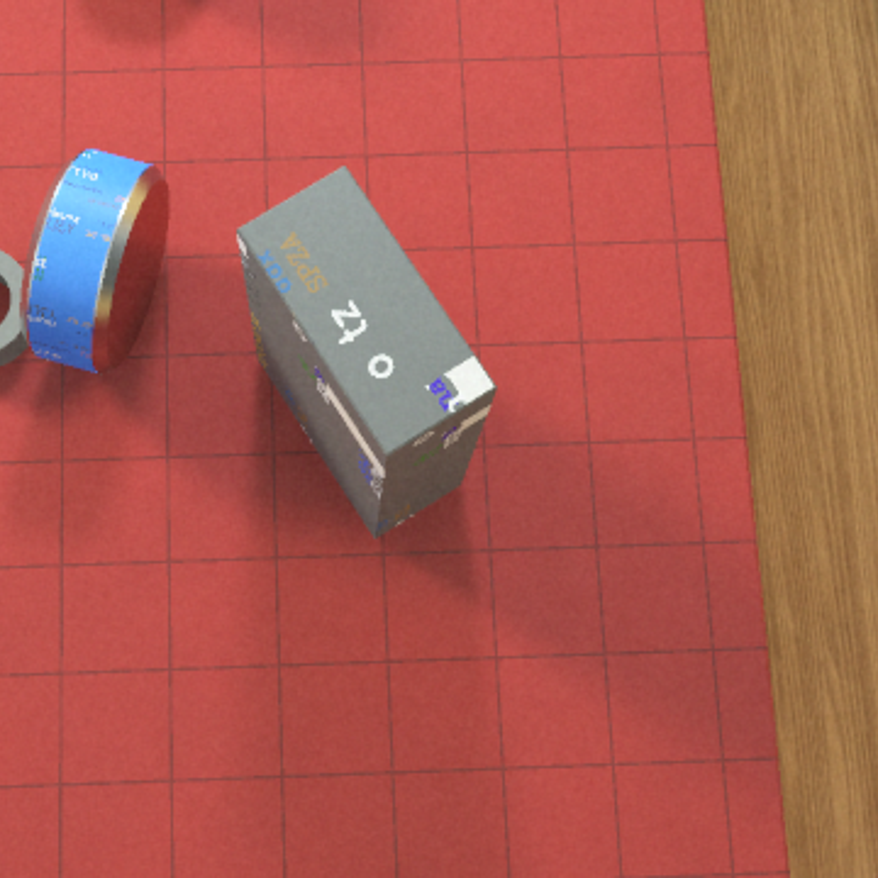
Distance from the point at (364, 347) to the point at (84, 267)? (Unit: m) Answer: 0.135 meters
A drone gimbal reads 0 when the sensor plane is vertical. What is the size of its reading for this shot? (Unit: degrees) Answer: 76 degrees
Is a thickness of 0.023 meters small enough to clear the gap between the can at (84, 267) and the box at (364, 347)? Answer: Yep
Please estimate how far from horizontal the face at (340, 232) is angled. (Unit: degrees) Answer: 0 degrees
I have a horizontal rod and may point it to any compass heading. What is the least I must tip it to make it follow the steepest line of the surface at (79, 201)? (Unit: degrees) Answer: 12 degrees
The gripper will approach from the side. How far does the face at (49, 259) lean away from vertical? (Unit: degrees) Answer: 68 degrees
